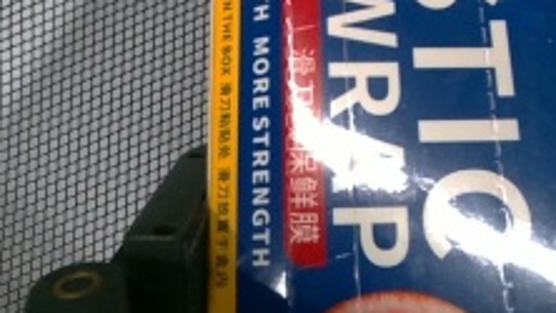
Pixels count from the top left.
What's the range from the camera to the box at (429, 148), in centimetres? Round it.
About 7 centimetres.
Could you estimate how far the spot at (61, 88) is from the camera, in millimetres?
About 198 millimetres.
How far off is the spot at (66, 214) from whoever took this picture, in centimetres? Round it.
About 19 centimetres.
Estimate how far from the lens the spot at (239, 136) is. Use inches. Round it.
About 3 inches.
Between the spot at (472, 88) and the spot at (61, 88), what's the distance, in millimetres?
About 163 millimetres.
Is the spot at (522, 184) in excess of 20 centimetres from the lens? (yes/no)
No.
